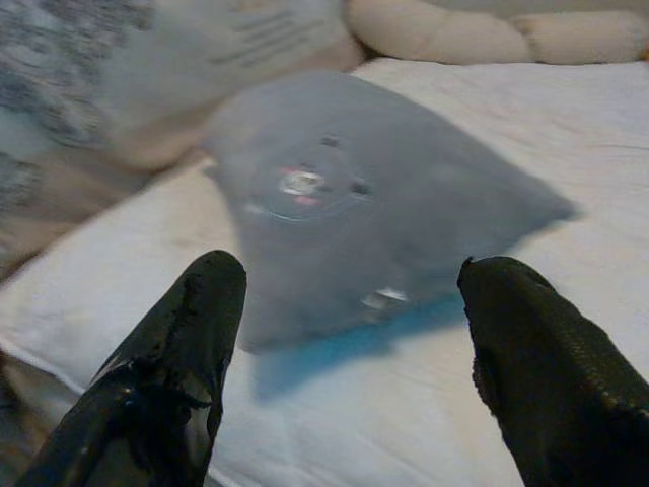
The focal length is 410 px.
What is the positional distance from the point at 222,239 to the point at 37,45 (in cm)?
33.3

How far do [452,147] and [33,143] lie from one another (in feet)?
1.617

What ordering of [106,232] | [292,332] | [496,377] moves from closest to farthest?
[496,377] → [292,332] → [106,232]

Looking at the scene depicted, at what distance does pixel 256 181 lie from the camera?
33.7 cm

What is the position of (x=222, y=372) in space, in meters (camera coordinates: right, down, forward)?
(-0.019, 0.025, 0.081)

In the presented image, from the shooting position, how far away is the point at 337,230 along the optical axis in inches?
11.94

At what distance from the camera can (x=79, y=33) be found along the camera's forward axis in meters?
0.551

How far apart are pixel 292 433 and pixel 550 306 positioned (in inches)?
11.26

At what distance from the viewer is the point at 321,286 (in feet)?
0.970

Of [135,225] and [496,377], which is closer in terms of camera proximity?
[496,377]

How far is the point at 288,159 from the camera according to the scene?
0.339m

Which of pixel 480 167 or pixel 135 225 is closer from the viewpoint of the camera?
pixel 480 167

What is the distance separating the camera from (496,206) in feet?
1.049

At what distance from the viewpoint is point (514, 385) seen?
0.077 m

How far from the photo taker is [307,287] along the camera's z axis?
29.4 cm

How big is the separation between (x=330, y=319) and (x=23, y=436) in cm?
49.0

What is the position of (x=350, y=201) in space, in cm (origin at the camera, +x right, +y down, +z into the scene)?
(2.1, -3.1, 31.0)
